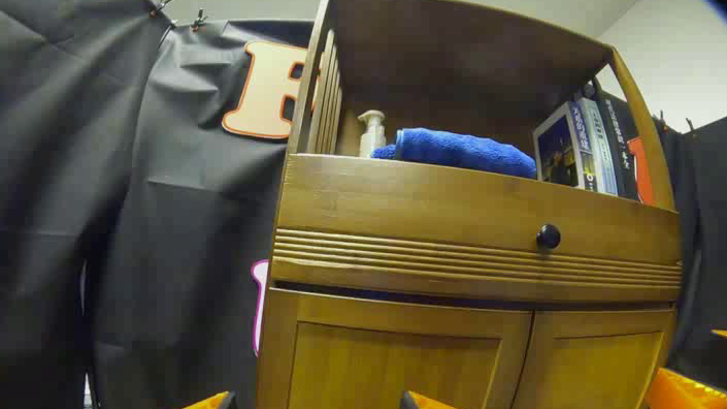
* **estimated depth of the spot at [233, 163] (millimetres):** 679
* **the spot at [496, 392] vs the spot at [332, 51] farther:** spot at [332, 51]
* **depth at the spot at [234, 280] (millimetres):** 622
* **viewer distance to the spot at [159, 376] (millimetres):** 480
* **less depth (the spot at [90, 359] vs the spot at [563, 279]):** spot at [563, 279]
